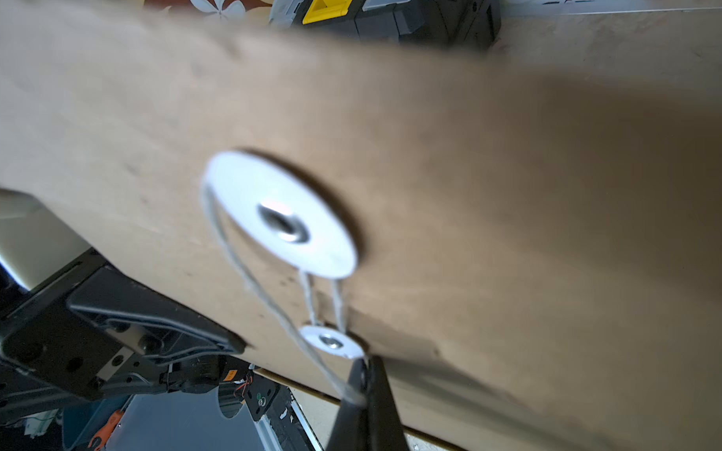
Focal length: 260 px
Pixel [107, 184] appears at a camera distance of 2.5 in.
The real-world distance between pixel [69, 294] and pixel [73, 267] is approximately 0.8 in.
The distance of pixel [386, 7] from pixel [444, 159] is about 15.1 in.
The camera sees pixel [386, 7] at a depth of 13.0 in.
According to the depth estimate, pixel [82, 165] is 2.4 in from the camera.
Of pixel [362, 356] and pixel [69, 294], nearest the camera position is pixel [362, 356].
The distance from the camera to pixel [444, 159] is 1.4 in.
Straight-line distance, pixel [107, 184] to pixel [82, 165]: 0.2 in.
